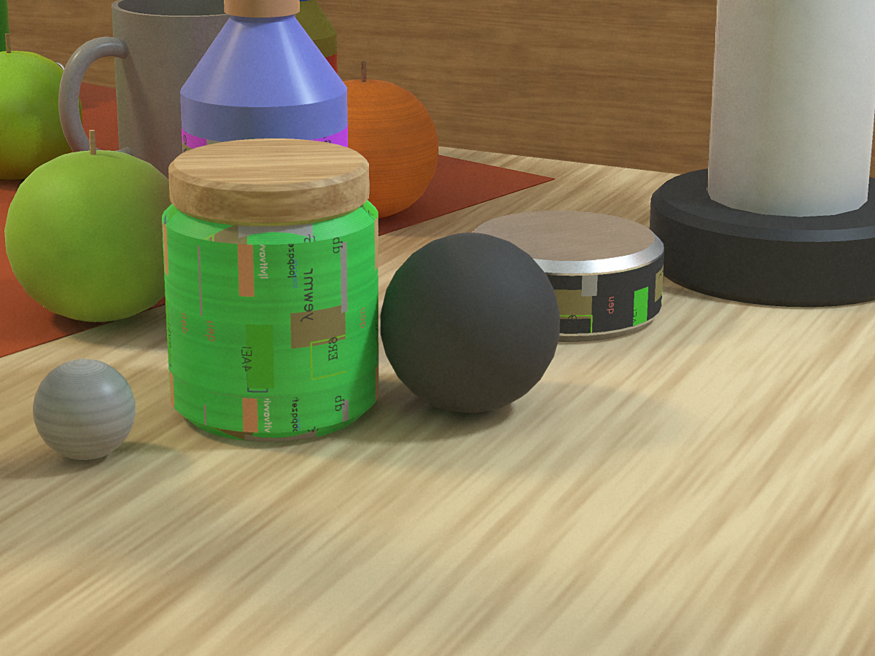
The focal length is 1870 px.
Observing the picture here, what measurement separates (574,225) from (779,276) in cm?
9.2

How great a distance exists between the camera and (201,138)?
2.420ft

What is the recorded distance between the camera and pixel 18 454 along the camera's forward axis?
0.66 m

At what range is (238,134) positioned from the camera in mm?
729

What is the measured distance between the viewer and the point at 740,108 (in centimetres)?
82.4

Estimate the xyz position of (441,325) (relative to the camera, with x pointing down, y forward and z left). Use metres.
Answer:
(-0.001, 0.661, -0.001)

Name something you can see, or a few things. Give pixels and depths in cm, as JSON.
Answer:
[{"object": "ball", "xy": [84, 409], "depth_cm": 63.4}]

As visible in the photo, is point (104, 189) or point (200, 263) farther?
point (104, 189)

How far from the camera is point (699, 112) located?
3.73 metres

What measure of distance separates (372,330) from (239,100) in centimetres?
11.4

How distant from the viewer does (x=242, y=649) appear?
1.729ft

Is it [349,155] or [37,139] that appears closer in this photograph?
[349,155]

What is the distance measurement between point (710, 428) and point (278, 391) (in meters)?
0.16

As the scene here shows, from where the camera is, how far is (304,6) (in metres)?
1.01

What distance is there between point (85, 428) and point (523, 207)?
1.268 feet

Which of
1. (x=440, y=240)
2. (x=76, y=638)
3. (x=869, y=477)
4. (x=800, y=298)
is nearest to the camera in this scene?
(x=76, y=638)

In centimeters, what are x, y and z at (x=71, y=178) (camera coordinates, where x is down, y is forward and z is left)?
(-6.1, 76.0, 14.9)

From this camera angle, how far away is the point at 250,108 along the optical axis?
0.72m
